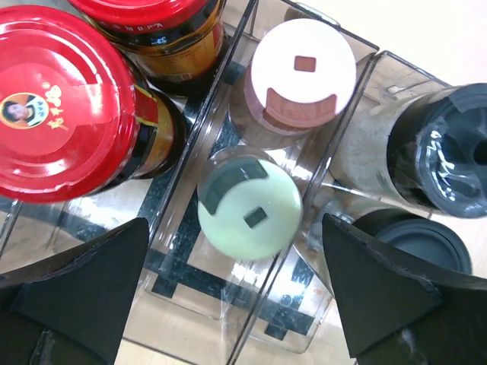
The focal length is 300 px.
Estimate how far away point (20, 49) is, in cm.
9.5
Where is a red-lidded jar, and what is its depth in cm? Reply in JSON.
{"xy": [175, 39], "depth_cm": 11.8}
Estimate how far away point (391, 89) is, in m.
0.207
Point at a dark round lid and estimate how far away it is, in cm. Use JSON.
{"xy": [424, 239], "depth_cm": 13.4}
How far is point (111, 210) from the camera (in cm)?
23.6
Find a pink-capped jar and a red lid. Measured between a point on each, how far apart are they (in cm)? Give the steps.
Pink-capped jar: pixel (297, 84), depth ≈ 12.8 cm
Red lid: pixel (70, 131), depth ≈ 9.8 cm
Offset across the image ≈ 8.3 cm
Depth offset = 12.8 − 9.8 = 3.0 cm
Total distance = √(offset across the image² + depth offset²) = √(8.3² + 3.0²) = 8.8 cm
